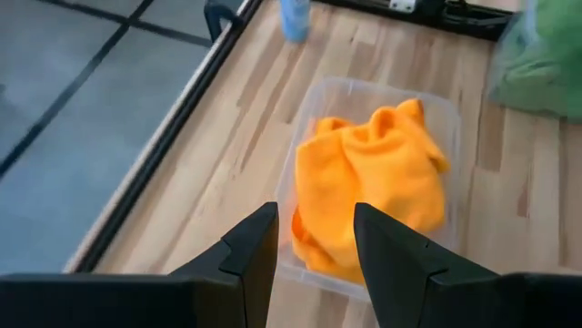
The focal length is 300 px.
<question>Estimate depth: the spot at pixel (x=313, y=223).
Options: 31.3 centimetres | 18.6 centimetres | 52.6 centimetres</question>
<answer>31.3 centimetres</answer>
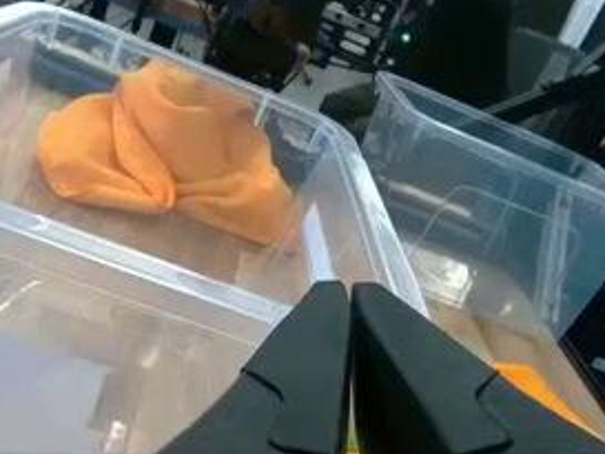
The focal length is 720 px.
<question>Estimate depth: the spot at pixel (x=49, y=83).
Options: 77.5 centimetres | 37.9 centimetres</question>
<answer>37.9 centimetres</answer>
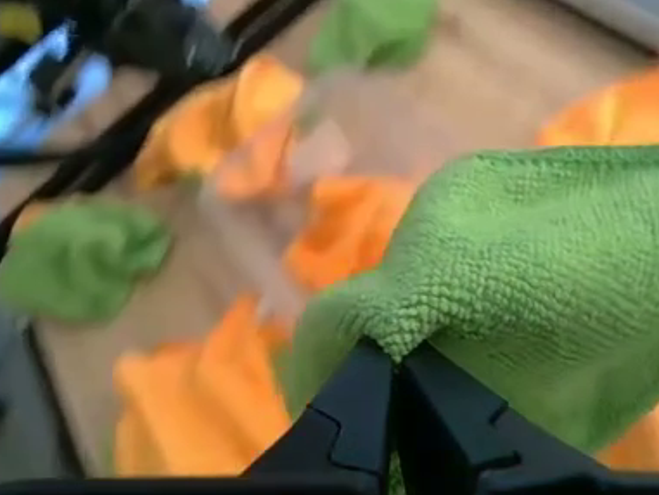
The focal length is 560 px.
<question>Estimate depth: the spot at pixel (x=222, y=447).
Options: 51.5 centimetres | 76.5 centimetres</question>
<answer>51.5 centimetres</answer>
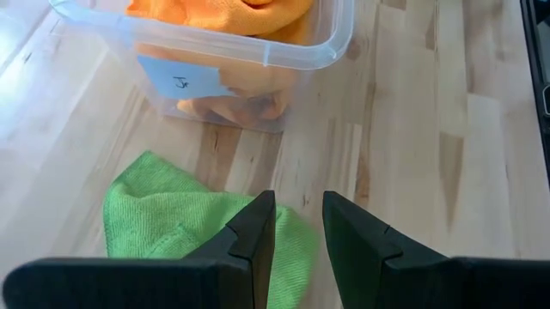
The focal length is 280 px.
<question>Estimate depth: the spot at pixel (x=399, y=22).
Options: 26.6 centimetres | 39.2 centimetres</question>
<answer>39.2 centimetres</answer>
